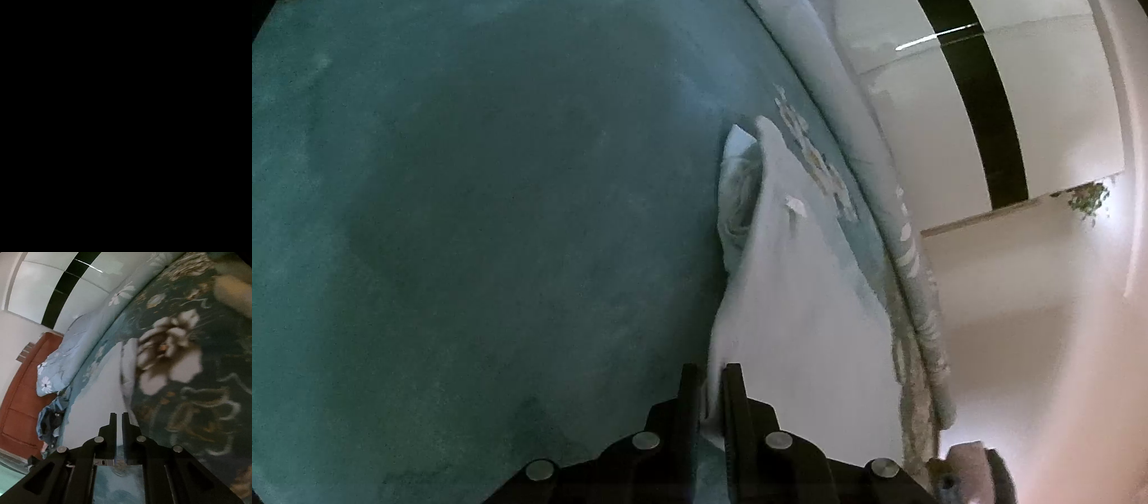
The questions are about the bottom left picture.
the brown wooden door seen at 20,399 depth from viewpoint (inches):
33
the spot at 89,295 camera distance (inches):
56
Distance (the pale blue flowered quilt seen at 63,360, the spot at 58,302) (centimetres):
125
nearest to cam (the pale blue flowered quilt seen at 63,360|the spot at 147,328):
spot at 147,328
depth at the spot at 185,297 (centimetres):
18
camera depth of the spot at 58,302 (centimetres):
140
